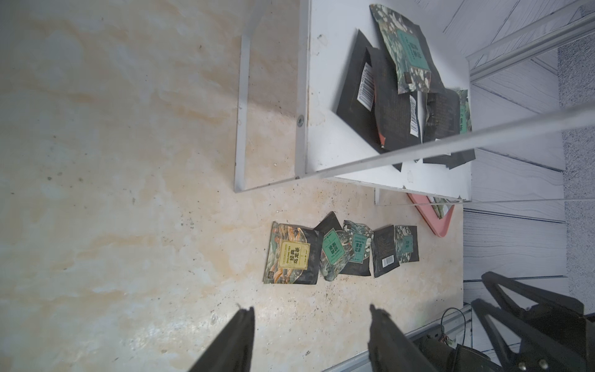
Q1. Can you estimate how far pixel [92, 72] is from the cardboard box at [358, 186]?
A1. I don't see any cardboard box in this image.

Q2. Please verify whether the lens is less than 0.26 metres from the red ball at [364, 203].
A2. I can't find the red ball in this picture.

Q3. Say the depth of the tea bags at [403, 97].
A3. approximately 0.189 metres

